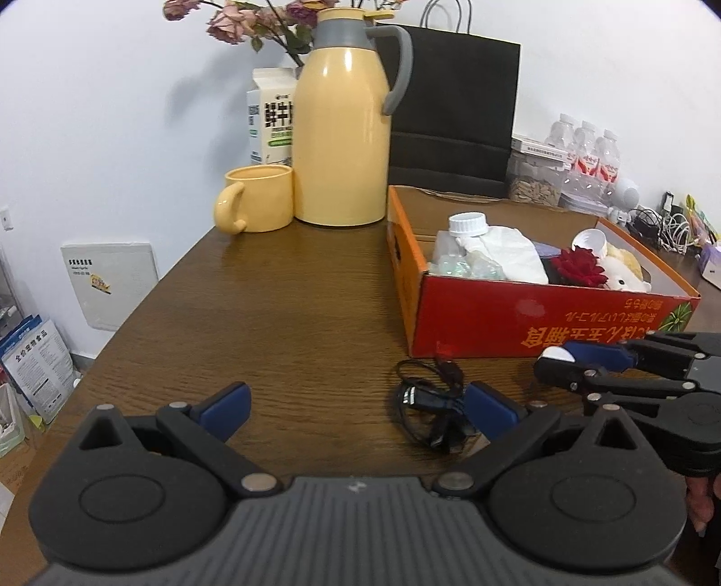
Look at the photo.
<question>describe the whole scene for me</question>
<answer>A dark wooden table stands against a white wall, with household items grouped toward the back and an open box of odds and ends on the right. Black gripper fingers with blue pads reach in from the bottom, and another similar gripper comes in from the right. A dark coiled cord or strap lies on the table near the middle.</answer>
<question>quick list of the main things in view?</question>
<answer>jug, mug, carton, paper bag, flowers, cardboard box, bottles, grippers</answer>
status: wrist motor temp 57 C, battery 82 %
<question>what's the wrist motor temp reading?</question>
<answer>57 C</answer>
<question>Please tell me whether the red cardboard box near (531, 320) or the black paper bag near (455, 108) is farther from the camera.</question>
<answer>black paper bag</answer>
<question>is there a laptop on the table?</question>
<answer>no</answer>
